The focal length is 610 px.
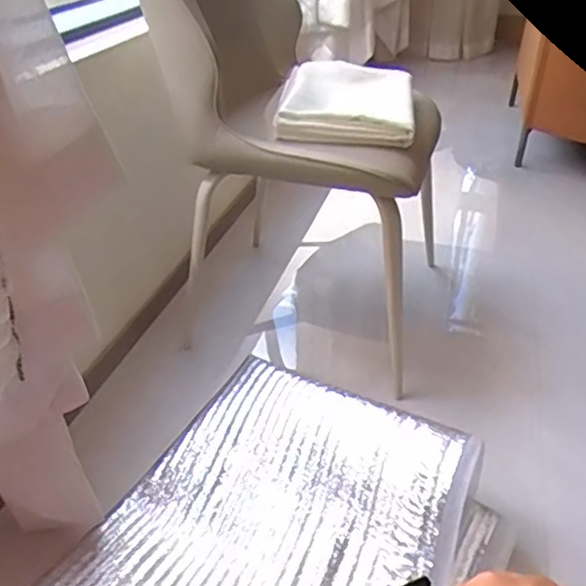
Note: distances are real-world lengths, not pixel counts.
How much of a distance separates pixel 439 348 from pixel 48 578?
3.893 ft

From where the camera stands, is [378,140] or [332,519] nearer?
[332,519]

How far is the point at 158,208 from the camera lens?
1.31 metres

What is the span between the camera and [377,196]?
1.08 meters

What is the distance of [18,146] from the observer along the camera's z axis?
1.880ft

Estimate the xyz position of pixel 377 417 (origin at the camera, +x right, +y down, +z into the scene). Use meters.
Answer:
(0.130, 0.192, 0.948)

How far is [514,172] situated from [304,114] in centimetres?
137.8

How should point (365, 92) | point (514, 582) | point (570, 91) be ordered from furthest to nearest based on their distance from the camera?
point (570, 91) > point (365, 92) > point (514, 582)

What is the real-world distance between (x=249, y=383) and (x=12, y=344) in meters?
0.49

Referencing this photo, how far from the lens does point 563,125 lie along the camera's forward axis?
2.07m

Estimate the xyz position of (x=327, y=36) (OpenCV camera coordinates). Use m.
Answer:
(0.113, -0.848, 2.028)

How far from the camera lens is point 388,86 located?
124.7cm

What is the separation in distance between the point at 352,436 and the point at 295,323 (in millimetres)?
1388

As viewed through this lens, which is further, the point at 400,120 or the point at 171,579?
the point at 400,120

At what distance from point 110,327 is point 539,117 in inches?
62.58

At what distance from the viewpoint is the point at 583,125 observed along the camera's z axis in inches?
80.17

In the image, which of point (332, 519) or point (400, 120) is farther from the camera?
point (400, 120)

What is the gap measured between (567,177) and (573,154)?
3.31 inches

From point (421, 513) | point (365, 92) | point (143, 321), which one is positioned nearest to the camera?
point (421, 513)

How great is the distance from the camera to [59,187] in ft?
2.23

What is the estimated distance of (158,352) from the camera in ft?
4.43

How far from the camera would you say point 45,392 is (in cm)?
74.1

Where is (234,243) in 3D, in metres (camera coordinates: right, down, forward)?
(-0.164, -0.139, 1.720)
